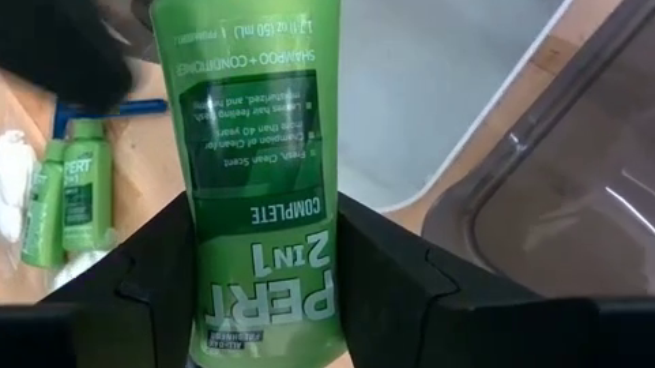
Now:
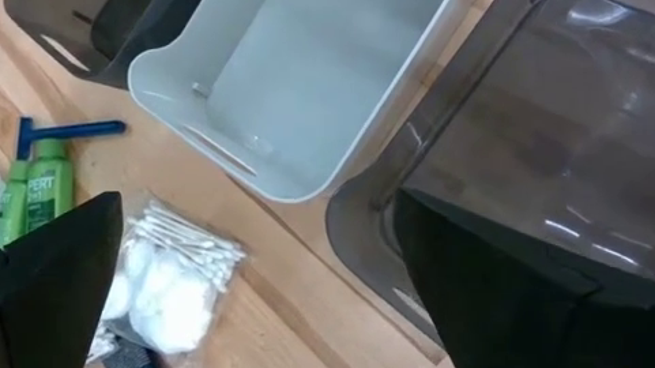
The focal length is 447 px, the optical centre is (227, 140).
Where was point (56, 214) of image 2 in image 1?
[94, 200]
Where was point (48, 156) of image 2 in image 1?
[85, 136]
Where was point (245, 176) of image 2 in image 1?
hidden
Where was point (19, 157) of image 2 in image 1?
[55, 136]
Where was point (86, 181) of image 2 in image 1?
[126, 165]
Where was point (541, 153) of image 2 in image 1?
out of view
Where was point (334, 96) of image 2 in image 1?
[412, 76]
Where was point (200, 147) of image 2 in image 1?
hidden
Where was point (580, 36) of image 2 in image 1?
out of view
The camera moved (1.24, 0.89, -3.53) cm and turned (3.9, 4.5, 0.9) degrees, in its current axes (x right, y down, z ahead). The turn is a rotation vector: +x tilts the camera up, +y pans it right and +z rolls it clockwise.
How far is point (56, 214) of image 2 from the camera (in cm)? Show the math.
Same point in image 1: (94, 200)
Lens distortion: small
Without the rotation = (94, 200) rotated by (-3.9, -4.5, -0.9) degrees = (54, 236)
Shift in y = 236 − 214 = 22 px
Pixels from centre = 236 − 140 = 96 px
Depth = (focal length × move down − pixels from centre × move ahead) / shift = (447 × 0.89 − 96 × (-3.53)) / 22 = (397.83 − (-338.88)) / 22 = 736.71 / 22 = 33.5 cm
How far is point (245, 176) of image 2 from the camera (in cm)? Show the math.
Same point in image 1: hidden, so can't triangulate
Depth by eye ≈ 21.6 cm
